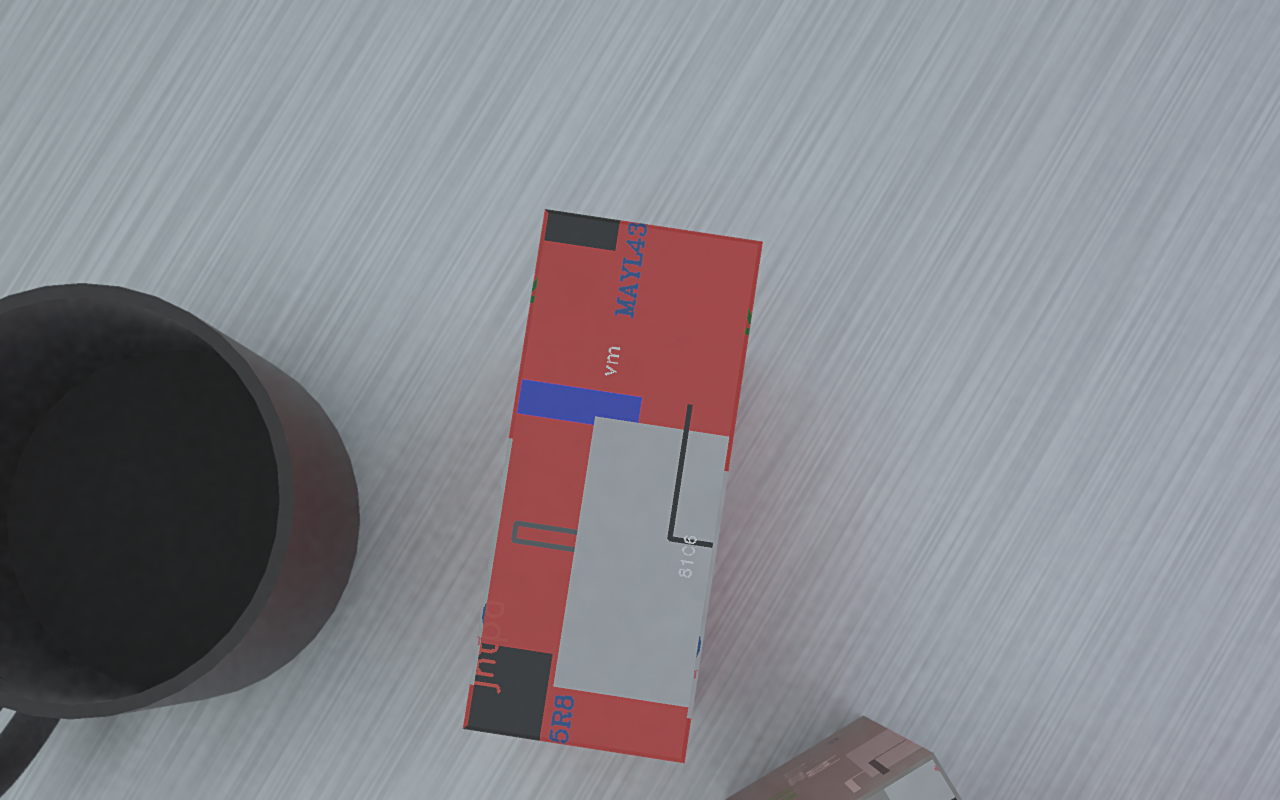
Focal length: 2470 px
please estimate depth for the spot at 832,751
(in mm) 554 millimeters
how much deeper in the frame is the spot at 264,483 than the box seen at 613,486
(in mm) 177 millimeters
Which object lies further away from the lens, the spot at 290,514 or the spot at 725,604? the spot at 725,604
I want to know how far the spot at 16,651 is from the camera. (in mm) 558 millimeters
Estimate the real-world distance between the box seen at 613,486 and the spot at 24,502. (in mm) 230 millimeters
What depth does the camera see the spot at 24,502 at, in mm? 604 millimeters
